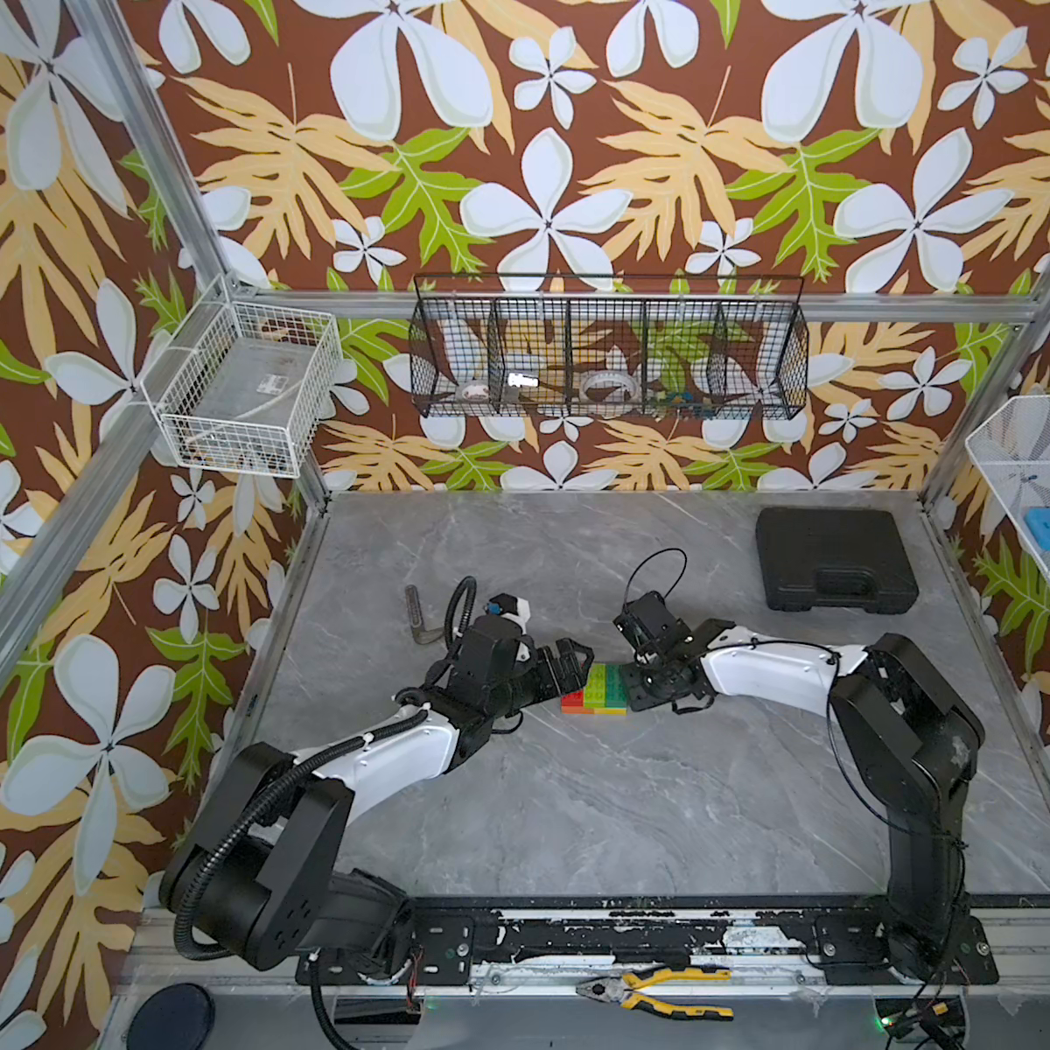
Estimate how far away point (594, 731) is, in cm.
93.3
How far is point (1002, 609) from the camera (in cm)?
105.8
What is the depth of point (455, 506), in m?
1.22
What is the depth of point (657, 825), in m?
0.85
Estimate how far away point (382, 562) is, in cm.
113.1
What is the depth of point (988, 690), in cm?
98.4
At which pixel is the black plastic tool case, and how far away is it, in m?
(808, 565), 1.068 m
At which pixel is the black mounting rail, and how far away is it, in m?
(810, 939), 0.773 m
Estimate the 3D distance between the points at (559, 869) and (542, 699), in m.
0.22
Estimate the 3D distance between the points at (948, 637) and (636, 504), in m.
0.58
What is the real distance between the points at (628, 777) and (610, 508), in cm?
51.5
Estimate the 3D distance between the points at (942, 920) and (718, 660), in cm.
33.0
